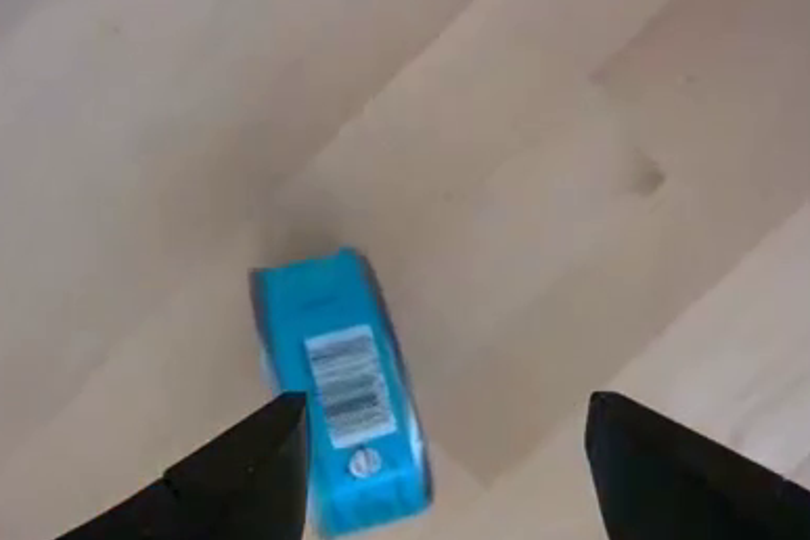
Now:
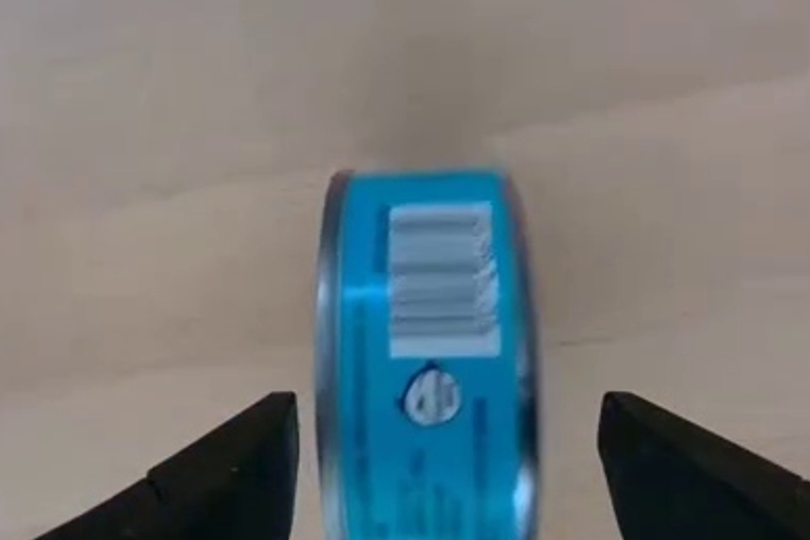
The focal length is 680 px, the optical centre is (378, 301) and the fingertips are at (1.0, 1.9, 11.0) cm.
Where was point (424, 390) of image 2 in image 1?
[359, 460]
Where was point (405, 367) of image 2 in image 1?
[345, 452]
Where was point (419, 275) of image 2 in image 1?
[337, 390]
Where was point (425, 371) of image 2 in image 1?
[357, 450]
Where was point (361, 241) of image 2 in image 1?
[291, 364]
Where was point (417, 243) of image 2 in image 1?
[330, 370]
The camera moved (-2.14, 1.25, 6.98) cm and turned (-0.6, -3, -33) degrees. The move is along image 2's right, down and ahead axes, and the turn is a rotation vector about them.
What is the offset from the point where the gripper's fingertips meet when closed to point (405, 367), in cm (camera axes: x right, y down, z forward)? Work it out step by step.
In image 1: (345, 452)
Lens distortion: small
Corrected for the turn = (345, 452) rotated by (0.6, 3, 33) degrees = (304, 412)
Parallax in x = 304 − 405 = -101 px
Pixels from centre = 304 − 378 = -74 px
Depth = (focal length × move right − pixels from centre × move ahead) / parallax = (680 × (-2.14) − (-74) × 6.98) / (-101) = (-1455.2 − (-516.52)) / (-101) = -938.68 / (-101) = 9.3 cm
Right of the camera = (x − centre x) × depth / focal length = (405 − 378) × 9.3 / 680 = 0.4 cm
Down from the camera = (y − centre y) × depth / focal length = (367 − 301) × 9.3 / 680 = 0.9 cm
From the fingertips = (right, down, depth) − fingertips = (0.4, 0.9, 9.3) − (1.0, 1.9, 11.0) = (-0.6, -1.0, -1.7) cm
Is that point where the fingertips would close? maybe
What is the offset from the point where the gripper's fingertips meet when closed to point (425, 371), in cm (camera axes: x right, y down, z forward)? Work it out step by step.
In image 1: (357, 450)
Lens distortion: small
Corrected for the turn = (357, 450) rotated by (0.6, 3, 33) degrees = (315, 417)
Parallax in x = 315 − 425 = -110 px
Pixels from centre = 315 − 378 = -63 px
Depth = (focal length × move right − pixels from centre × move ahead) / parallax = (680 × (-2.14) − (-63) × 6.98) / (-110) = (-1455.2 − (-439.74)) / (-110) = -1015.46 / (-110) = 9.2 cm
Right of the camera = (x − centre x) × depth / focal length = (425 − 378) × 9.2 / 680 = 0.6 cm
Down from the camera = (y − centre y) × depth / focal length = (371 − 301) × 9.2 / 680 = 0.9 cm
From the fingertips = (right, down, depth) − fingertips = (0.6, 0.9, 9.2) − (1.0, 1.9, 11.0) = (-0.4, -1.0, -1.8) cm
Is that point where the fingertips would close? maybe
